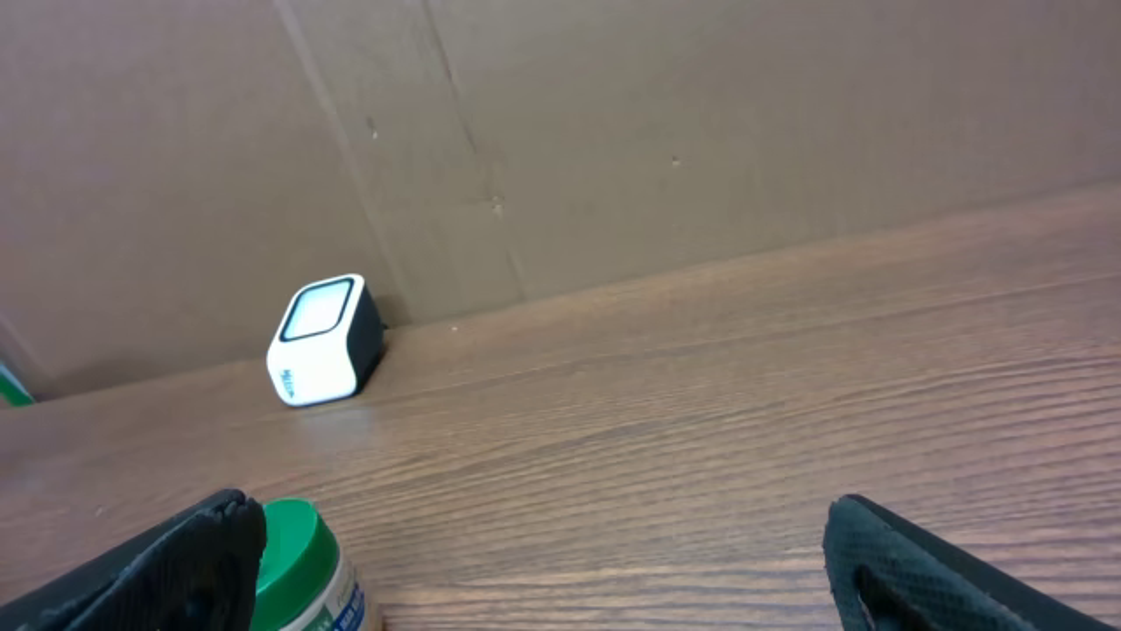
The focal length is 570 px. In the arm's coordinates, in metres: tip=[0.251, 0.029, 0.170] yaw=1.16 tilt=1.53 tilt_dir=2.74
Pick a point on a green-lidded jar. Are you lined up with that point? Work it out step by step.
Green-lidded jar: pixel (309, 589)
Going straight down, the gripper lands: below the picture
Error right in the picture ≈ -0.148 m
Error up in the picture ≈ 0.100 m
Picture right, in the arm's axes = (cos(yaw), sin(yaw)) = (cos(1.16), sin(1.16)) = (0.399, 0.917)
Picture up, in the arm's axes = (-sin(yaw), cos(yaw)) = (-0.917, 0.399)
Move = error right · picture right + error up · picture up = -0.148 · (0.399, 0.917) + 0.100 · (-0.917, 0.399) = (-0.151, -0.096) m
Target = tip + move = (0.251, 0.029) + (-0.151, -0.096) = (0.100, -0.067) m
Length of the move = √((-0.151)² + (-0.096)²) = 0.179 m
Lined up (within 0.02 m)? 0.179 ≥ 0.02, so no
